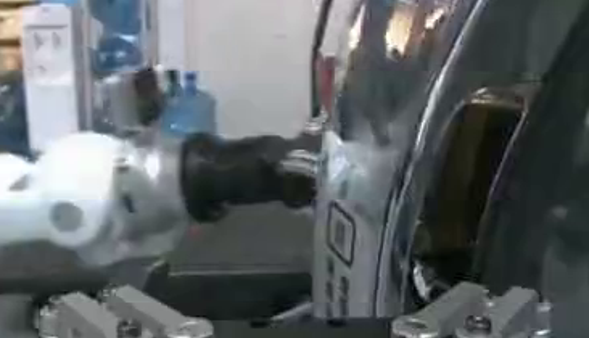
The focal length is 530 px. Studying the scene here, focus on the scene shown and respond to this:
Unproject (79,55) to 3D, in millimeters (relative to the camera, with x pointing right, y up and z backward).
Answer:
(-1104, 581, -2595)

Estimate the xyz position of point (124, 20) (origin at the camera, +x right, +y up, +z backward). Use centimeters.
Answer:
(-85.7, 74.9, -255.5)

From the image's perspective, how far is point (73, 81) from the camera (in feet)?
8.519

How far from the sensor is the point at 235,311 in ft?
3.590

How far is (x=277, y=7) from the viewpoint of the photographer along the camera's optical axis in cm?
282.3

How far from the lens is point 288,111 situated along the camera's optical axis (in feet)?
9.604

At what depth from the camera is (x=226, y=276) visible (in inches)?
42.20

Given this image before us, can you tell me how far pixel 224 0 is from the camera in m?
2.826

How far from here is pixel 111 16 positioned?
2.541 m

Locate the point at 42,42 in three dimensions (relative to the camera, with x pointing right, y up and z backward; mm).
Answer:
(-1275, 637, -2538)

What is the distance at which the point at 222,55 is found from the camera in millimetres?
2887

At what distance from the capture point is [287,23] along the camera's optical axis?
283.8 cm
